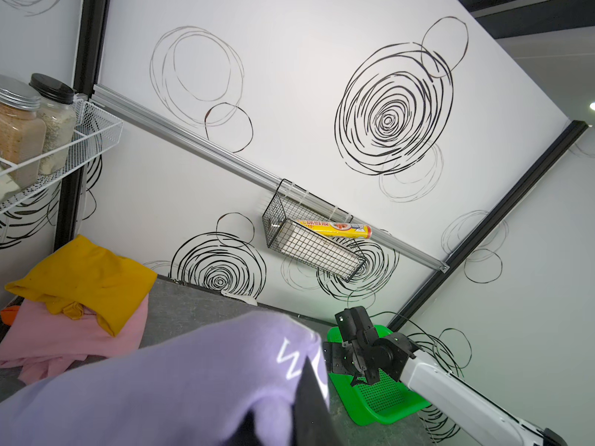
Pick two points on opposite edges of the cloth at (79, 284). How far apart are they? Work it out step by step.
Real size ≈ 15.2 cm
Edges: (65, 314), (98, 246)
Size in pixels = sqrt((98 - 65)^2 + (314 - 246)^2) = 76 px
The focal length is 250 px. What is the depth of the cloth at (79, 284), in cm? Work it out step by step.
Depth = focal length * real size / size in pixels = 250 * 15.2 / 76 = 50.0 cm
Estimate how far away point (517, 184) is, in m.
0.827
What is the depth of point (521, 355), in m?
0.699
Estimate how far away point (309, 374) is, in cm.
6.8
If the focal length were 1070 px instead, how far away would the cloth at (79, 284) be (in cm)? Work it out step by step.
Depth = focal length * real size / size in pixels = 1070 * 15.2 / 76 = 214.0 cm
